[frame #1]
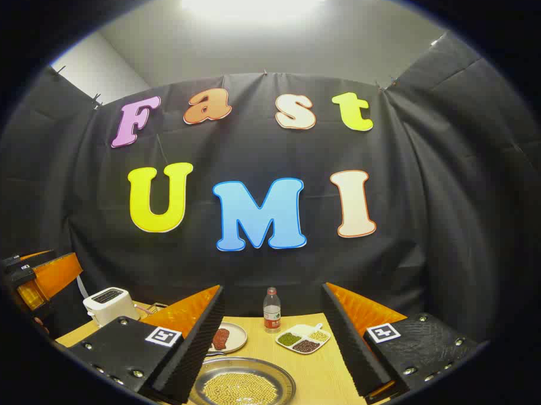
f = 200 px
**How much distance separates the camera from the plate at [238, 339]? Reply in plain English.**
Roughly 48.8 cm from the viewpoint.

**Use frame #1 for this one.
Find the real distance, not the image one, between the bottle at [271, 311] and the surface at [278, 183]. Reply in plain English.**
They're about 53.8 cm apart.

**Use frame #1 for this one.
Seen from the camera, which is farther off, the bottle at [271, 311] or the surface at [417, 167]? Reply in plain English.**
I think the surface at [417, 167].

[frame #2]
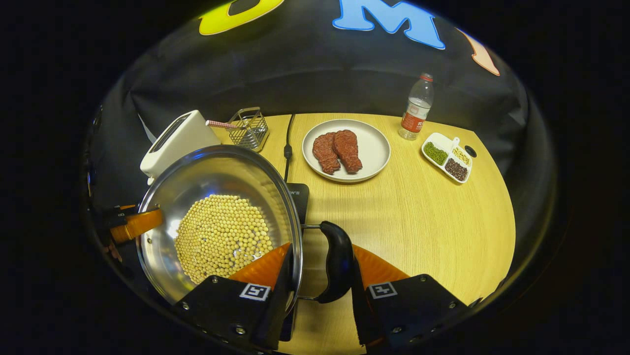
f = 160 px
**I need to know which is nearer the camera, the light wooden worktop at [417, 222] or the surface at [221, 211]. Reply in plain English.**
The surface at [221, 211], by the look of it.

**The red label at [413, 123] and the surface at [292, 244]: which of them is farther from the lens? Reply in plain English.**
It's the red label at [413, 123].

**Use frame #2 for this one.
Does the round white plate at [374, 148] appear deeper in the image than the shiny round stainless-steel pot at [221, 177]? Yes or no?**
yes

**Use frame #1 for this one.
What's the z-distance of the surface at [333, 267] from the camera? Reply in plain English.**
Maybe 69.7 cm.

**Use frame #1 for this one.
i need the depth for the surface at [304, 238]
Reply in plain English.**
The depth is 71.2 cm.

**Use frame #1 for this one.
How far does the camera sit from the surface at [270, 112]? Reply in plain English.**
About 77.8 cm from the camera.

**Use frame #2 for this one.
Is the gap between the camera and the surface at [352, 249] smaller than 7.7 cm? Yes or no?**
no

